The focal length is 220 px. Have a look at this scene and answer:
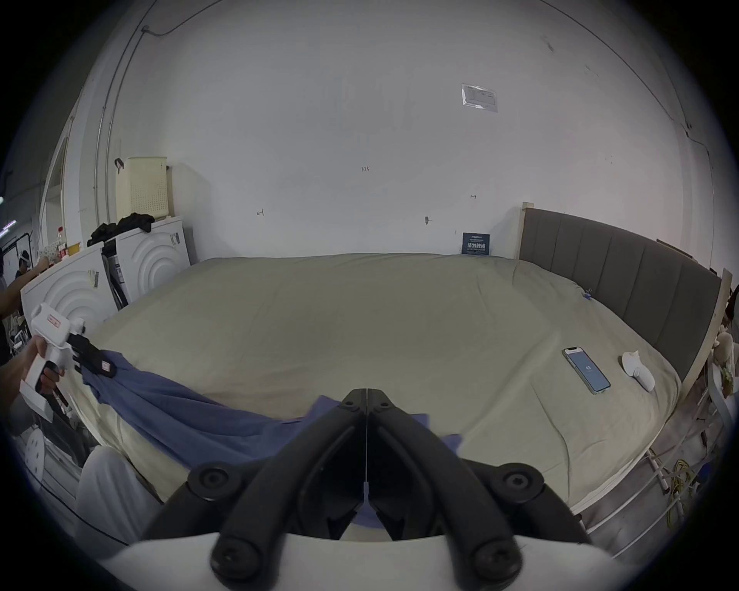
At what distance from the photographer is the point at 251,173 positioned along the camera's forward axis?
105.1 cm

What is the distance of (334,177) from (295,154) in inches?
10.87

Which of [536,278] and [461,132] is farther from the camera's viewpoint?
[461,132]

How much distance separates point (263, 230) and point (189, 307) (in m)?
0.748

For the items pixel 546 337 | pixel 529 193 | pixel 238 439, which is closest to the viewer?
pixel 238 439

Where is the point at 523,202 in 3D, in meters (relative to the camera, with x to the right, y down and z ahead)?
(0.902, -0.547, 1.000)

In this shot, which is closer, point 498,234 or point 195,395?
point 195,395

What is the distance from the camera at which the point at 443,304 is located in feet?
1.931

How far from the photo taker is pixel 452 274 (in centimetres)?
80.4

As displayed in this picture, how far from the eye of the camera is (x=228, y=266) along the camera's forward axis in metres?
1.021

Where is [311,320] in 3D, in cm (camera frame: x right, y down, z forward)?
(-14.1, 6.1, 52.2)

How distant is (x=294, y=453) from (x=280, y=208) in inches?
51.81

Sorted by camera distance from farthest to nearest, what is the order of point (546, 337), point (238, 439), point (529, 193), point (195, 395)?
1. point (529, 193)
2. point (546, 337)
3. point (195, 395)
4. point (238, 439)

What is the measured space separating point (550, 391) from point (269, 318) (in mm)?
650

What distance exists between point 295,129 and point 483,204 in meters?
1.144

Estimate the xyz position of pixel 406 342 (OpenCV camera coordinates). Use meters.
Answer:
(0.075, 0.096, 0.441)

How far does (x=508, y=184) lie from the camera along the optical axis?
1.008 meters

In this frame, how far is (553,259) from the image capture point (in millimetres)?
764

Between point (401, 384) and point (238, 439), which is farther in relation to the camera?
point (401, 384)

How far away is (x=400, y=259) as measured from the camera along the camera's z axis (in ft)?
3.321

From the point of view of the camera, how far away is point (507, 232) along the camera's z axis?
1127mm

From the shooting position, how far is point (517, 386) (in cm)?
30.9

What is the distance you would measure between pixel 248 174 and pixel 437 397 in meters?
1.428
